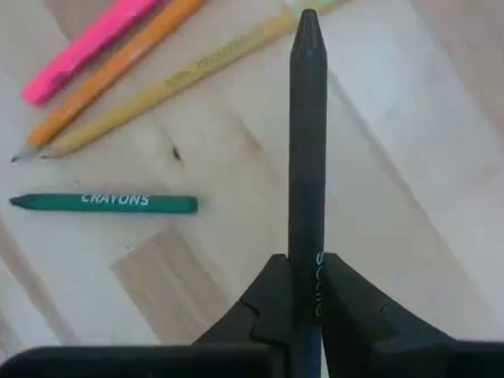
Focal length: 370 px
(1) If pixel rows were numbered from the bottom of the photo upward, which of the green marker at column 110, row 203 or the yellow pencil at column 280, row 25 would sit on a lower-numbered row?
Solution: the green marker
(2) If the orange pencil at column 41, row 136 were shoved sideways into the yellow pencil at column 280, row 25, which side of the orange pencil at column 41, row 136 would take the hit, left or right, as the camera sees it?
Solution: right
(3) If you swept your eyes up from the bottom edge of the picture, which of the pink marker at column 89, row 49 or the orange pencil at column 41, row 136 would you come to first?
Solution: the orange pencil
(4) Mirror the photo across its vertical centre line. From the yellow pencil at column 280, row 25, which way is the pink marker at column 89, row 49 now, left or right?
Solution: right
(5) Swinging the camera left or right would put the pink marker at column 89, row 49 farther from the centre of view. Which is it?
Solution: right
